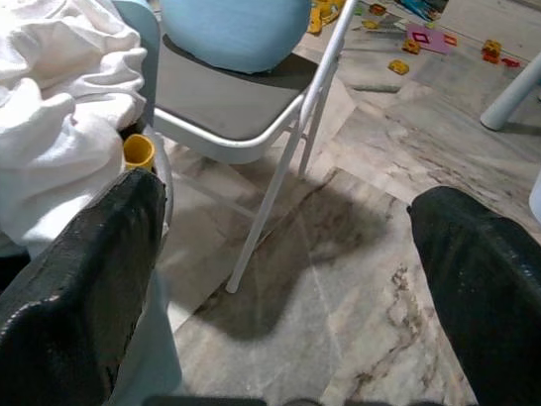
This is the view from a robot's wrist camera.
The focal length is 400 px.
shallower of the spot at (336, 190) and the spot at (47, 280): The spot at (47, 280).
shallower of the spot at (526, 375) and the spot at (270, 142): The spot at (526, 375).
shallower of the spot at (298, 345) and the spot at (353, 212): The spot at (298, 345).
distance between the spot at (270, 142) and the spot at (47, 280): 24.1 inches.
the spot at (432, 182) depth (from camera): 48.9 inches.
